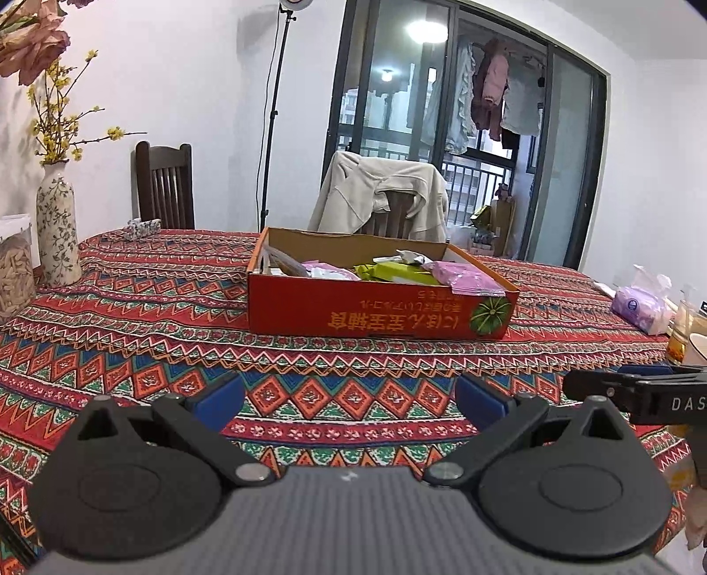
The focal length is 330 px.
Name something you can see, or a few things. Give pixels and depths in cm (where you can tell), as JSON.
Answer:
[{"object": "floral vase", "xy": [55, 234]}, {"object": "purple tissue pack", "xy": [638, 303]}, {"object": "jar", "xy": [16, 270]}, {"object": "beige jacket", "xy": [379, 199], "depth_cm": 130.3}, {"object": "red cardboard box", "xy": [376, 309], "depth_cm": 35.8}, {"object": "glass", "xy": [682, 335]}]

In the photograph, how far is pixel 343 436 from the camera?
0.233 m

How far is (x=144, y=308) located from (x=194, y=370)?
158mm

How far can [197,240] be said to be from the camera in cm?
66.5

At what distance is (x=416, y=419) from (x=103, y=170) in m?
0.835

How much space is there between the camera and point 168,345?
0.301 meters

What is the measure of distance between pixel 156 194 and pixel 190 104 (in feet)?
1.575

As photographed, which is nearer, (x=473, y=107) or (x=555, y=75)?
(x=555, y=75)

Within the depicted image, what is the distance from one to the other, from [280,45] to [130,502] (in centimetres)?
202.9

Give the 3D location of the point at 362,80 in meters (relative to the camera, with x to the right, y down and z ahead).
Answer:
(0.076, -1.389, 1.821)

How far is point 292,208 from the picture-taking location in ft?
6.308

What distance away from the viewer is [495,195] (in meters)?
3.905

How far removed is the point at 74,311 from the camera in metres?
0.316

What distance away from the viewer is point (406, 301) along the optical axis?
0.360 meters

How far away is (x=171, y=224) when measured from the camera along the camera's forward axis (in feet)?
3.275

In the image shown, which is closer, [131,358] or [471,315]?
[131,358]

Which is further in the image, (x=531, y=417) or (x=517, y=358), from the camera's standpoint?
(x=517, y=358)

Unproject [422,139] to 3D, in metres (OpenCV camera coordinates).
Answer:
(0.497, -1.071, 2.079)
